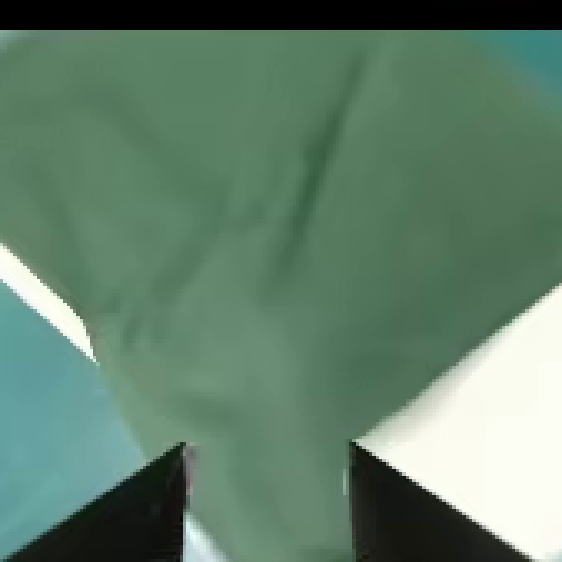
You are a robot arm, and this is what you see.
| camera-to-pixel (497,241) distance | 39.8 centimeters |
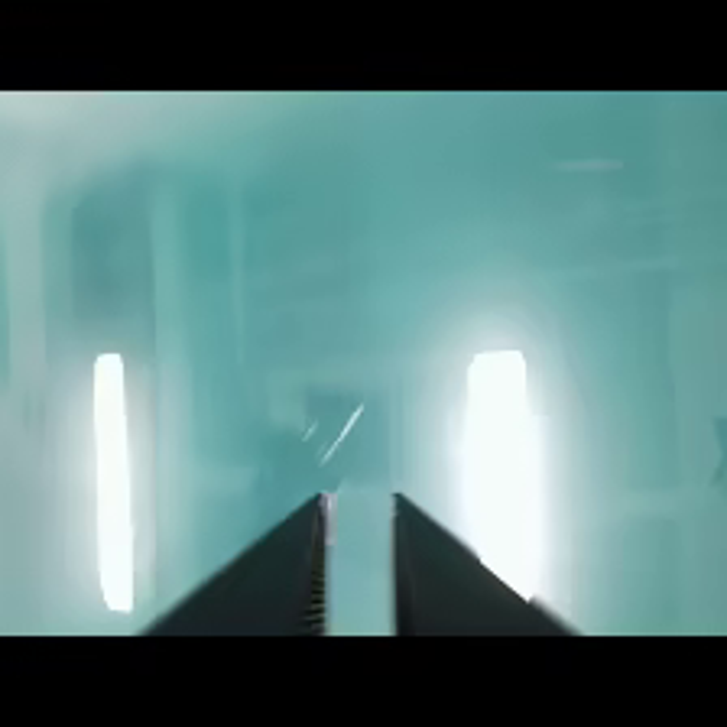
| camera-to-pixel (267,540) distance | 13.9 centimeters |
